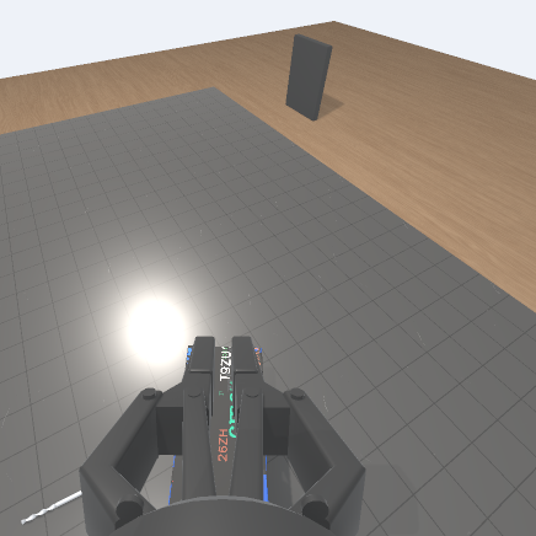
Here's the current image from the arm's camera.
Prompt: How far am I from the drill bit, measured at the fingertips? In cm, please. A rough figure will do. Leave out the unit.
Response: 29

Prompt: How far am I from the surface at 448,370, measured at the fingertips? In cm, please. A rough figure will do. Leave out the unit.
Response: 37

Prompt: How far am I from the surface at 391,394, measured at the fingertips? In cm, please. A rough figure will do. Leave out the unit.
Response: 31

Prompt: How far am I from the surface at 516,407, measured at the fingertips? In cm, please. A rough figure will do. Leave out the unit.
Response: 41

